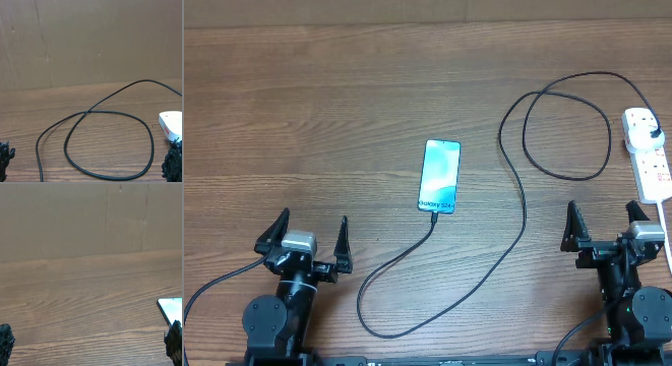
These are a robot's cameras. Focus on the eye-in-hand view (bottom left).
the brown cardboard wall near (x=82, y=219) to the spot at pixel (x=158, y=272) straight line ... 12.2 in.
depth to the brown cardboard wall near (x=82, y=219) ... 22.4 in.
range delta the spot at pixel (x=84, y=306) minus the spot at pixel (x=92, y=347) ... 3.6 in.
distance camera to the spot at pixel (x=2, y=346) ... 3.4 in.
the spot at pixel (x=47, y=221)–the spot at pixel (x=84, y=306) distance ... 13.5 in.
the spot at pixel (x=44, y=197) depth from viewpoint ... 20.6 in.
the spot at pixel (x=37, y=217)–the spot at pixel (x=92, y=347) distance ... 17.8 in.
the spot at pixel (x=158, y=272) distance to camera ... 19.6 in.
